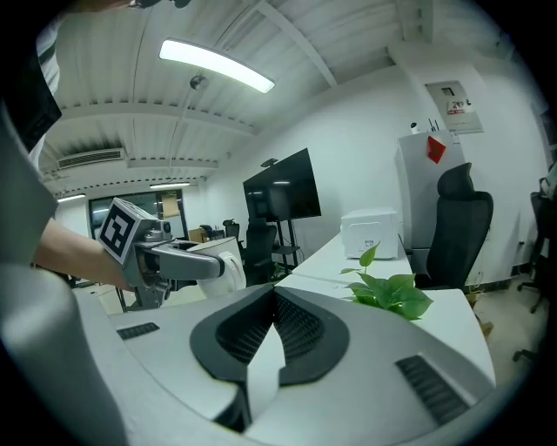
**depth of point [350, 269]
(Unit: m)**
0.35 metres

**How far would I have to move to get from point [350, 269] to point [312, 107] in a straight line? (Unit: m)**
2.15 metres

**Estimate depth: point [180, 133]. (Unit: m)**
1.87 metres

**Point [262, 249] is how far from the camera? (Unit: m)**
1.63 metres

